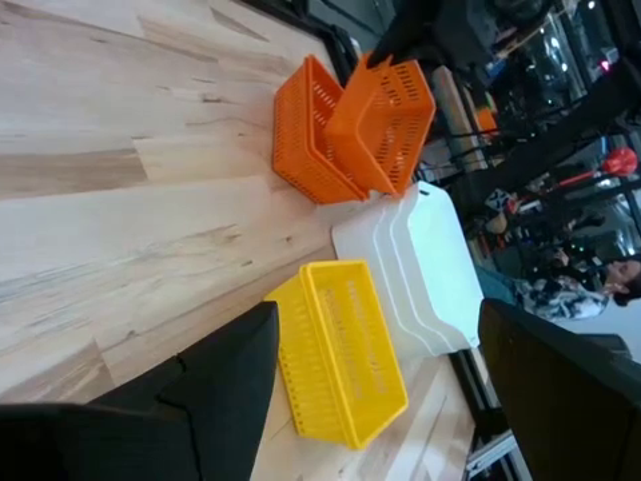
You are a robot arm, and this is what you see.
Q: Who is nearer to the camera, point (290, 177) or point (473, 140)?
A: point (290, 177)
Q: Q: distance between point (501, 271) and point (175, 350)?
A: 219.0 cm
Q: If I'm looking through this camera, how far away is point (600, 103)?
A: 54.3 cm
Q: how far point (473, 140) from point (203, 322)
A: 172.4 cm
